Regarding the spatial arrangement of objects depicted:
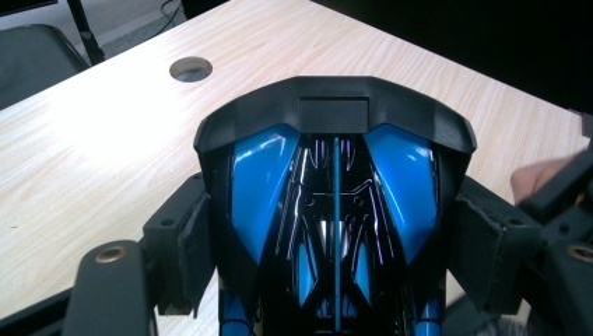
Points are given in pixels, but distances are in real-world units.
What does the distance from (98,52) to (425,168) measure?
2.592ft

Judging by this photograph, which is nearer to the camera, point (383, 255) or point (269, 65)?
point (383, 255)

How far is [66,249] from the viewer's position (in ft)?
0.737

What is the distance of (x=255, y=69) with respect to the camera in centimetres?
37.3

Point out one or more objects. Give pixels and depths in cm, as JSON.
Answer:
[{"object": "blue-black toy car", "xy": [334, 210], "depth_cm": 7.1}]

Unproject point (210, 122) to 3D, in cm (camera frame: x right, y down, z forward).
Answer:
(-2.1, -1.1, 7.3)

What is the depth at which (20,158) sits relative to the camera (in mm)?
266

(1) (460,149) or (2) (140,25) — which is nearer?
(1) (460,149)

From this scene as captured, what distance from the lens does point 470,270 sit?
0.067m

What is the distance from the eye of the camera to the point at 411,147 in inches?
2.78

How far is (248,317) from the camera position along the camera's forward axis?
0.074m

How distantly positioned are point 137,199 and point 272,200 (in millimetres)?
224

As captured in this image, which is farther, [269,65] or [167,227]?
[269,65]

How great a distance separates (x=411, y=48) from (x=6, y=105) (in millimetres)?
761

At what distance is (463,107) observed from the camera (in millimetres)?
368

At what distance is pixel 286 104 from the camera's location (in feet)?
0.229

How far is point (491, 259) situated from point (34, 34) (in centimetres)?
101.9

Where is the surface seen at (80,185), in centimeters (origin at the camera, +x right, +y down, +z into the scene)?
(-18.5, 1.5, 25.7)
